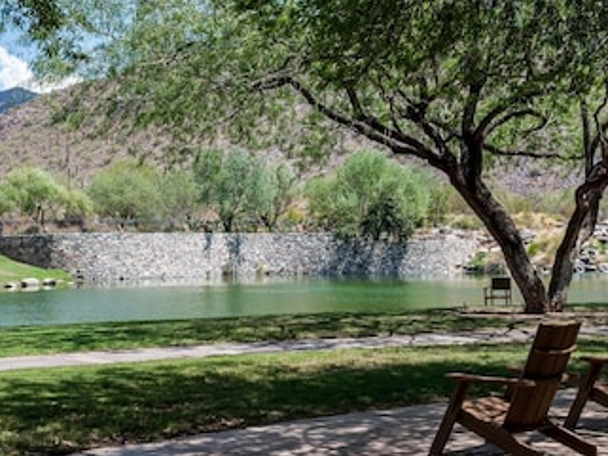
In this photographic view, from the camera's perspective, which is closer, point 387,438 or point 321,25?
point 387,438

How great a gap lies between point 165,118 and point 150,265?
5543cm

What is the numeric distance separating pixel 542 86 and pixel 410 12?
652 cm

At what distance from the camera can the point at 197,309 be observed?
3639 cm

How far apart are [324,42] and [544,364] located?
5743mm

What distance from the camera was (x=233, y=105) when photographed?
20.8m

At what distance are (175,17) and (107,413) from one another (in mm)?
12563

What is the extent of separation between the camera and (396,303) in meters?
37.5

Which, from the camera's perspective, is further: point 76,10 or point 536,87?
point 76,10

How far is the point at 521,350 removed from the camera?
1450 centimetres

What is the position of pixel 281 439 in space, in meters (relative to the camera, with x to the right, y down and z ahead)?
(-0.18, 1.69, 8.12)

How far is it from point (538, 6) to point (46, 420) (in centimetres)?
655

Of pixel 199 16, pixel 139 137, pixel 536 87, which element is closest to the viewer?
pixel 536 87

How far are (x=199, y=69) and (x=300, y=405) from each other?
11337mm

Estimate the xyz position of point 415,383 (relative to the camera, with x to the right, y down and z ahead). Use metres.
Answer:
(1.23, 1.70, 11.26)

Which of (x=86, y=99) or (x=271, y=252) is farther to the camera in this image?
(x=271, y=252)

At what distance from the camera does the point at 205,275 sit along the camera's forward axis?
7495 centimetres

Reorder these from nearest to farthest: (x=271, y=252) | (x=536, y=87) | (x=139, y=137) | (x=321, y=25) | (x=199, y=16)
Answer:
(x=321, y=25) < (x=536, y=87) < (x=199, y=16) < (x=139, y=137) < (x=271, y=252)

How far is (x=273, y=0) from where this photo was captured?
41.6ft

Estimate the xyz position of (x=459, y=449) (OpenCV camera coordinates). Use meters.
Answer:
(1.16, 1.65, 7.67)

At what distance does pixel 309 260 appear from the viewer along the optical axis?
77.1 m

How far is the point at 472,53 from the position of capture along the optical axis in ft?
41.8

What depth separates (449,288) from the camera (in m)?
51.7
